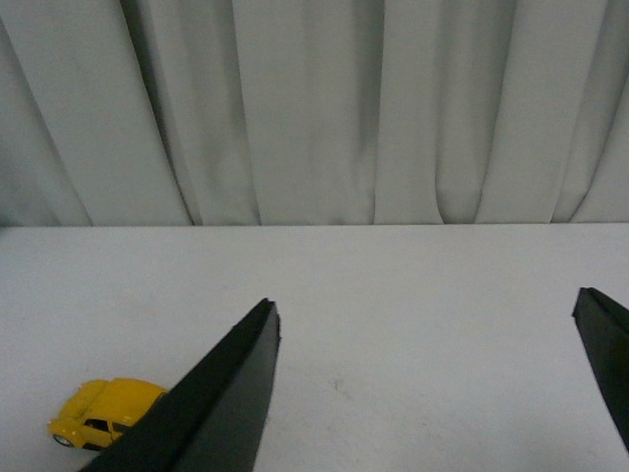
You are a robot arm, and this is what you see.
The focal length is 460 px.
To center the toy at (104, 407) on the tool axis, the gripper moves 194 mm to the left and 215 mm down.
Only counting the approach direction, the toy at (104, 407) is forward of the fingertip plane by 126 mm.
